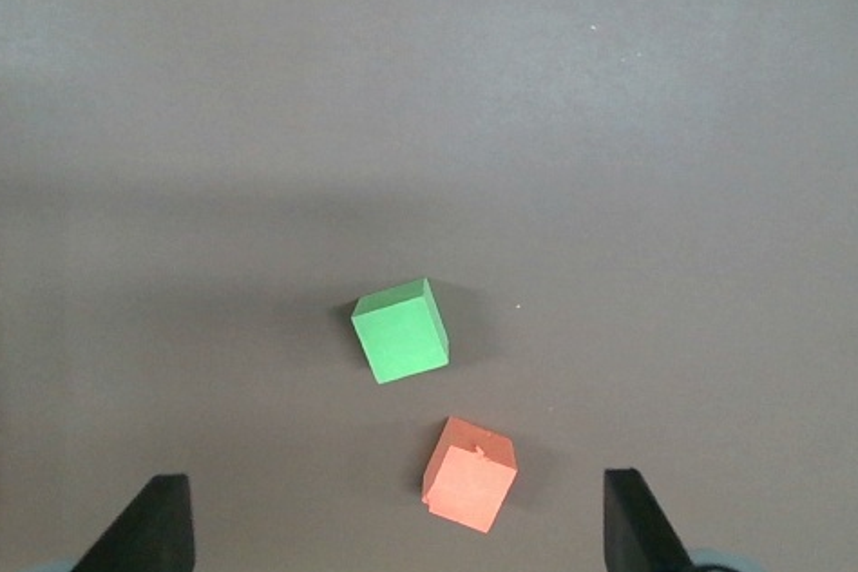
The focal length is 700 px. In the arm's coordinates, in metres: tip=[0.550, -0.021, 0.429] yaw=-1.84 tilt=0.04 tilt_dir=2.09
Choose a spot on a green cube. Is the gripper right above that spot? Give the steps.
Green cube: at (399, 326)
Where the gripper would land: (443, 221)
Offset right in the picture ≈ -0.033 m
Offset up in the picture ≈ -0.075 m
Picture right, in the arm's axes = (cos(yaw), sin(yaw)) = (cos(-1.84), sin(-1.84)) = (-0.266, -0.964)
Picture up, in the arm's axes = (-sin(yaw), cos(yaw)) = (0.964, -0.266)
Move = offset right * picture right + offset up * picture up = -0.033 * (-0.266, -0.964) + (-0.075) * (0.964, -0.266) = (-0.064, 0.052) m
New position = tip + move = (0.550, -0.021) + (-0.064, 0.052) = (0.486, 0.031) m
Distance to move = sqrt((-0.064)^2 + 0.052^2) = 0.082 m
Lined up (within 0.02 m)? 0.082 >= 0.02, so no
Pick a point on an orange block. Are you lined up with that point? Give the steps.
Orange block: at (471, 471)
Where the gripper would land: (443, 221)
Offset right in the picture ≈ 0.022 m
Offset up in the picture ≈ -0.197 m
Picture right, in the arm's axes = (cos(yaw), sin(yaw)) = (cos(-1.84), sin(-1.84)) = (-0.266, -0.964)
Picture up, in the arm's axes = (-sin(yaw), cos(yaw)) = (0.964, -0.266)
Move = offset right * picture right + offset up * picture up = 0.022 * (-0.266, -0.964) + (-0.197) * (0.964, -0.266) = (-0.196, 0.031) m
New position = tip + move = (0.550, -0.021) + (-0.196, 0.031) = (0.354, 0.010) m
Distance to move = sqrt((-0.196)^2 + 0.031^2) = 0.198 m
Lined up (within 0.02 m)? 0.198 >= 0.02, so no
